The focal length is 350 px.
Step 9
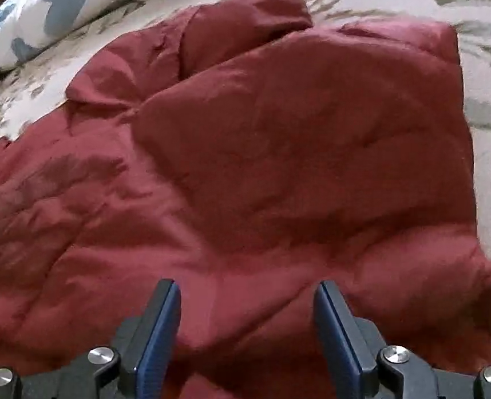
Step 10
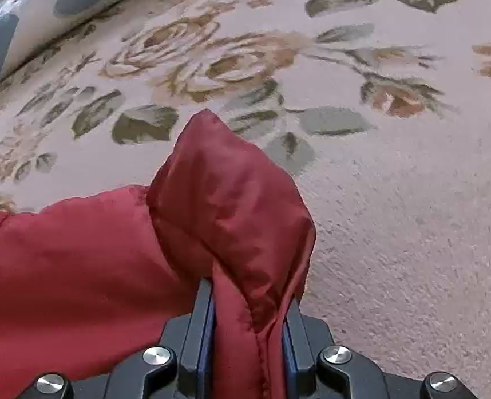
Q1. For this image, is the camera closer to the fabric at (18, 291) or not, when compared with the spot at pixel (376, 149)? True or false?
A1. true

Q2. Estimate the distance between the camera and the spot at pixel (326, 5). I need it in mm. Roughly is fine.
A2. 335

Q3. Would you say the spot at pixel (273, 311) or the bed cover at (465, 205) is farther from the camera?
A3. bed cover at (465, 205)

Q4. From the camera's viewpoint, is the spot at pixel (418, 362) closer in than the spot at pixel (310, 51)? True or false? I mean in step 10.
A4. true

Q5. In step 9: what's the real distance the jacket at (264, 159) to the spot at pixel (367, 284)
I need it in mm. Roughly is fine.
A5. 79

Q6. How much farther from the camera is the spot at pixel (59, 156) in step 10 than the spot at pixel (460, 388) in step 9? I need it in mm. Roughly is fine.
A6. 304

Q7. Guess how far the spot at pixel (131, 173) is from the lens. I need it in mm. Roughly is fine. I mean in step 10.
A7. 302

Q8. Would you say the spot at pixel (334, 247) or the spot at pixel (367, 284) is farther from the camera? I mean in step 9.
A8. spot at pixel (334, 247)

